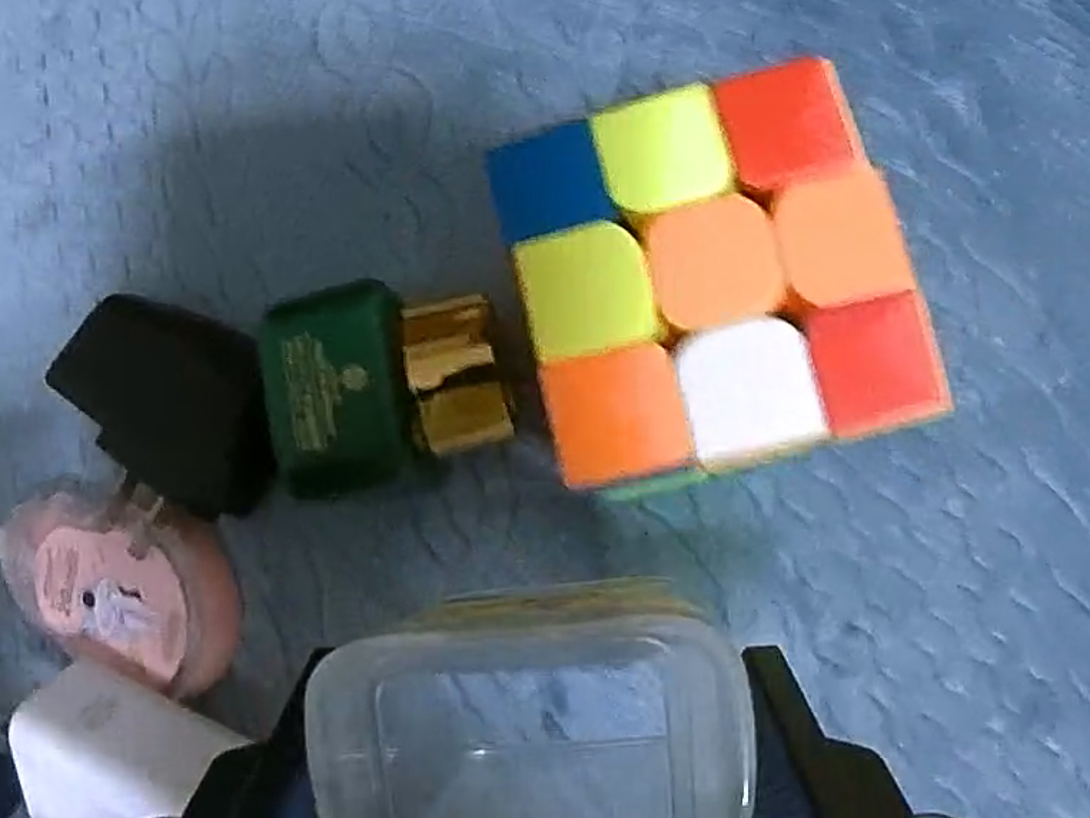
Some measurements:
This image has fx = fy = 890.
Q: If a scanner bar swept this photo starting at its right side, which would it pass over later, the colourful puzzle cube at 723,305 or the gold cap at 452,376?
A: The gold cap
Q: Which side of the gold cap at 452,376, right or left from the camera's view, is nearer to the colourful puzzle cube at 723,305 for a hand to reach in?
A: Right
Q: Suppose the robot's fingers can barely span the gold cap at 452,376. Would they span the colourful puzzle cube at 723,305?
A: No
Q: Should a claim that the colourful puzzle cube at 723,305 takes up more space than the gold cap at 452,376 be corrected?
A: No
